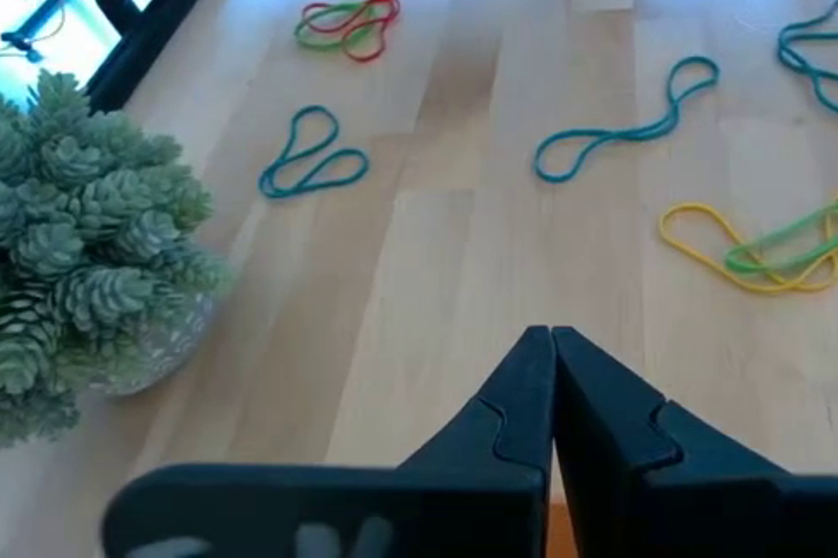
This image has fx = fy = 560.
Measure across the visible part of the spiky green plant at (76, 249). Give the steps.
Real size ≈ 13.9 cm
Edges: (76, 81), (76, 421)
Size in pixels = 421 − 81 = 340 px
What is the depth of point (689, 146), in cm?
32.3
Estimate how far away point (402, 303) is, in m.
0.290
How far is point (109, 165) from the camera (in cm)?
22.7
